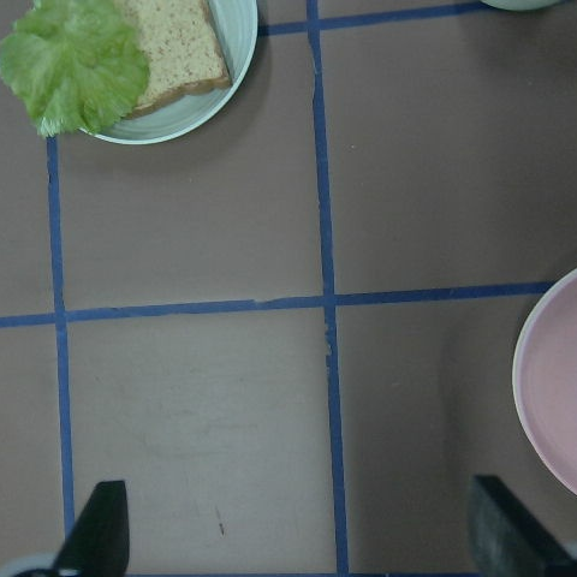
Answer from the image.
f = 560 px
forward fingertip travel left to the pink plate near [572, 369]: 28.8 cm
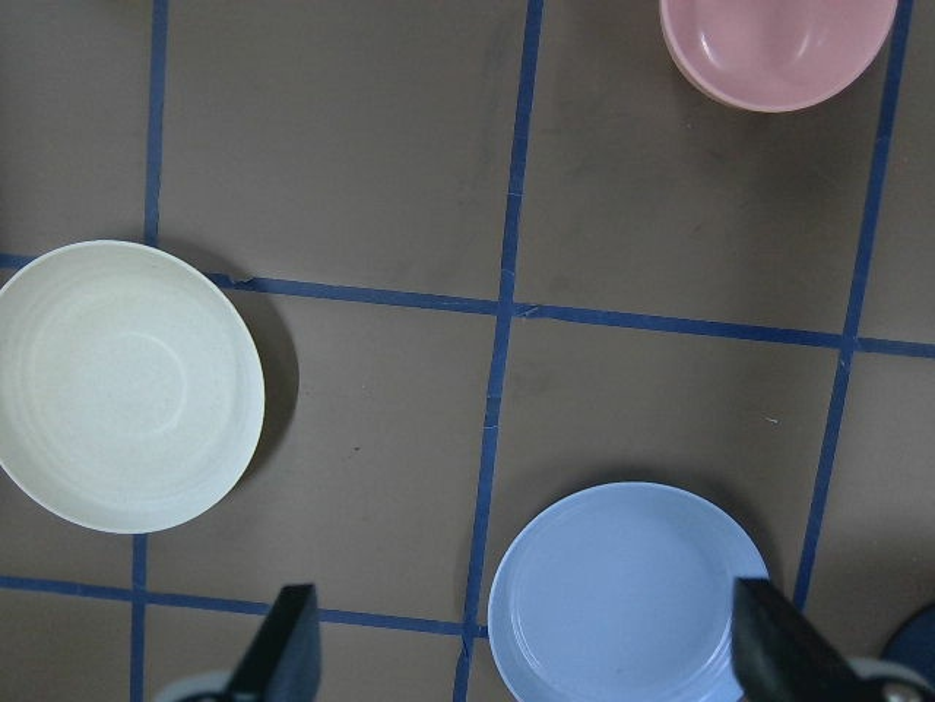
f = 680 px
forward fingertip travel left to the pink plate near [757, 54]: 30.0 cm
